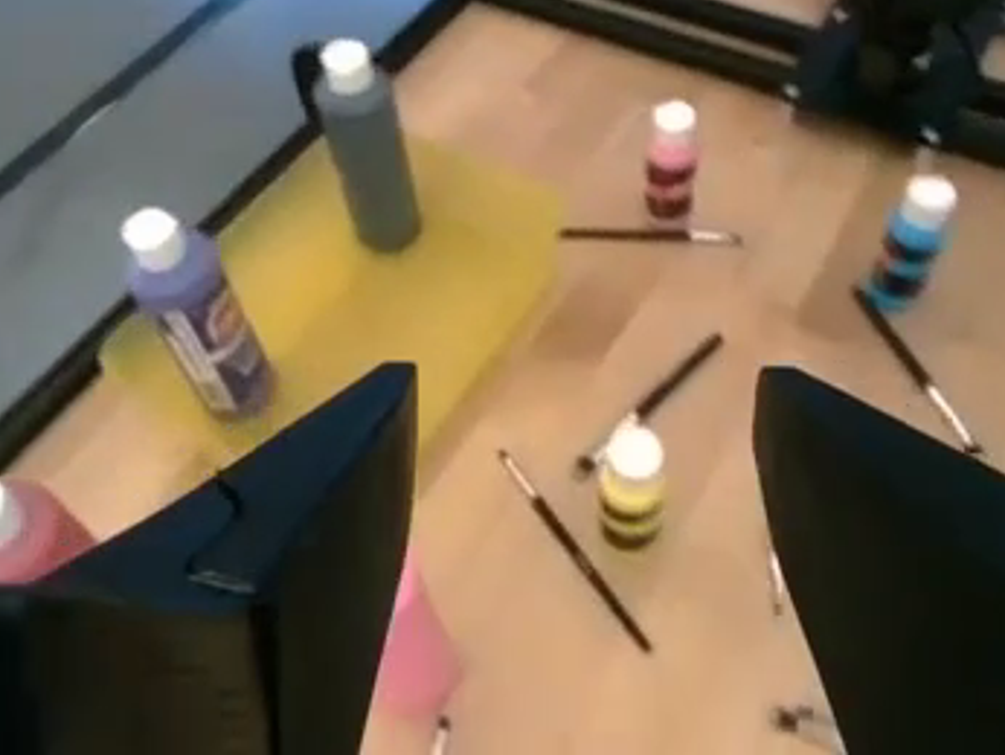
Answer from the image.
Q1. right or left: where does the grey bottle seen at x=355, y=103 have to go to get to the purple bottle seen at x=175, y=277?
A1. left

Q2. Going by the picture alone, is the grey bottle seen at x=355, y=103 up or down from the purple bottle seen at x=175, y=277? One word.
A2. up

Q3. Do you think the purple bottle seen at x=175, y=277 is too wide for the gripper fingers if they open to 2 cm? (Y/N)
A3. Y

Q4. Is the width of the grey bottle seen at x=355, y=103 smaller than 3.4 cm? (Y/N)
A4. N

